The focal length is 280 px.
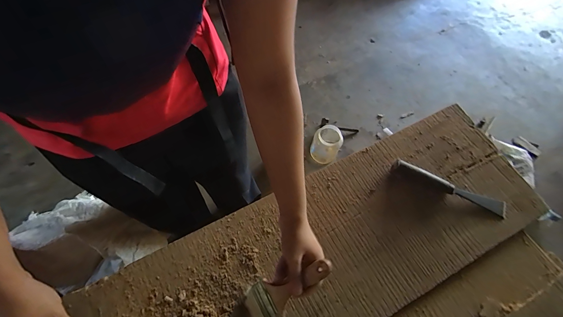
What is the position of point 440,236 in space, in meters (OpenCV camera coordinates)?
(0.325, 0.158, 0.565)

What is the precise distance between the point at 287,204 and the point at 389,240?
0.869 feet

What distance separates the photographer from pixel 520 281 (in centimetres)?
52.1

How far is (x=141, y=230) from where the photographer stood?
0.80 meters

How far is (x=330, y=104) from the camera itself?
1.44 meters

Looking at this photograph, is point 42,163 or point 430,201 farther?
point 42,163

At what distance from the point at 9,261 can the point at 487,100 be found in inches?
69.21

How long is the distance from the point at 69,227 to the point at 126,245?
13.6 cm

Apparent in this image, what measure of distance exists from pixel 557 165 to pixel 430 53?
825 millimetres

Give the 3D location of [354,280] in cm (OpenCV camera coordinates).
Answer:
(13.9, 23.2, 52.6)

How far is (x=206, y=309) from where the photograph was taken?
19.52 inches

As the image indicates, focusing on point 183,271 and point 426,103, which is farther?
point 426,103

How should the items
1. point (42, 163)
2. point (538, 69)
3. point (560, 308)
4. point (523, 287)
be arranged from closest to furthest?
point (560, 308) → point (523, 287) → point (42, 163) → point (538, 69)

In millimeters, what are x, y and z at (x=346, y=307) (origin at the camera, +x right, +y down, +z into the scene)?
(119, 271, 506)

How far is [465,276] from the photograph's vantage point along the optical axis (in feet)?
1.74

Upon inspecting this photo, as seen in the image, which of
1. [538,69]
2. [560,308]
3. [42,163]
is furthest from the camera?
[538,69]

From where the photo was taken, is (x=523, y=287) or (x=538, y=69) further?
(x=538, y=69)

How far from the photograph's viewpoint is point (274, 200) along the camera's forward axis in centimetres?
59.3

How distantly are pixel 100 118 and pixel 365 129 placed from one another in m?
1.19

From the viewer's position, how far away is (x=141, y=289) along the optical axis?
20.05 inches

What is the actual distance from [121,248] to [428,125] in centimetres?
83.5

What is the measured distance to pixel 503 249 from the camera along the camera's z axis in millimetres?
544

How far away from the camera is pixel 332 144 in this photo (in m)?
1.25
